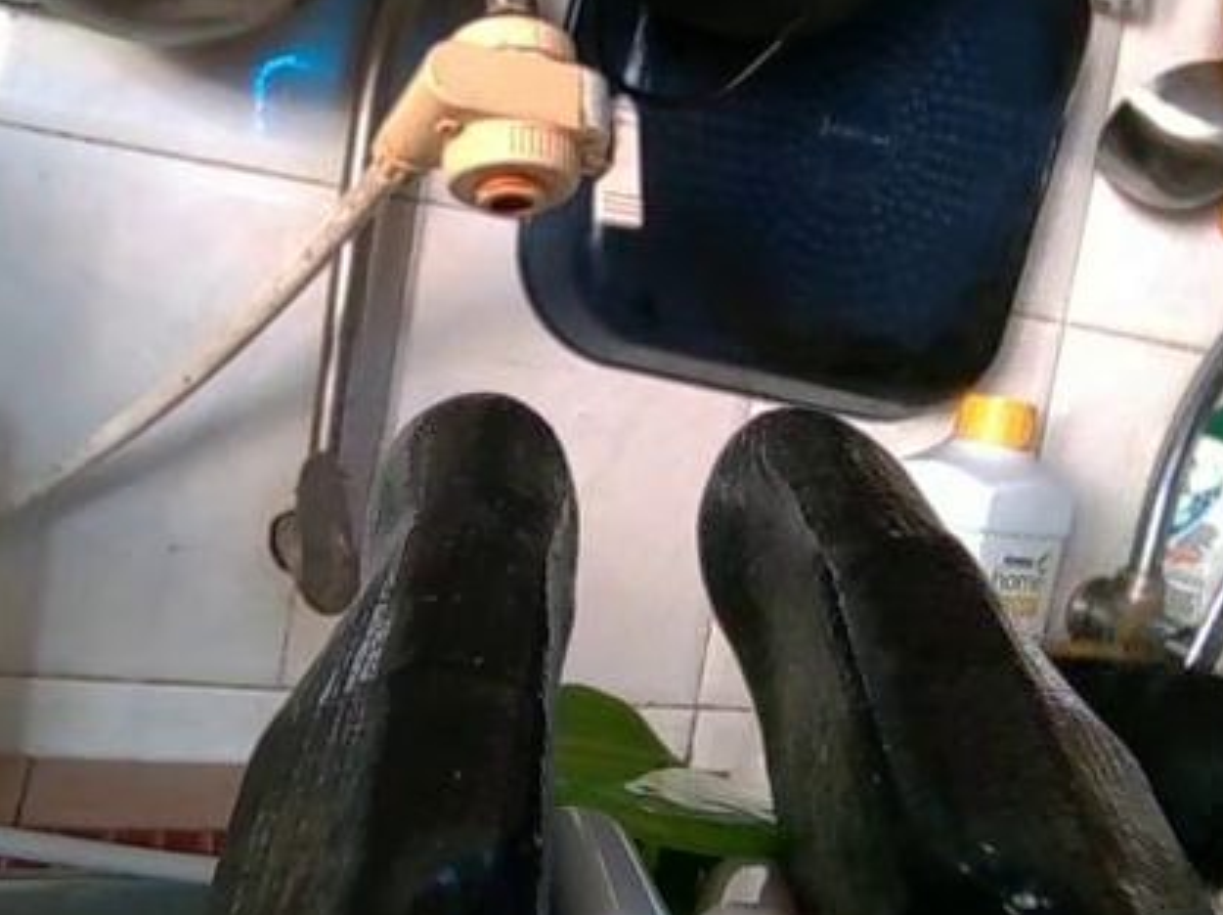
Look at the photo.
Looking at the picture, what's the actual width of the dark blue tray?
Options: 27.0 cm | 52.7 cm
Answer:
27.0 cm
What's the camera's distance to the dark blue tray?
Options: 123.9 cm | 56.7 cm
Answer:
56.7 cm
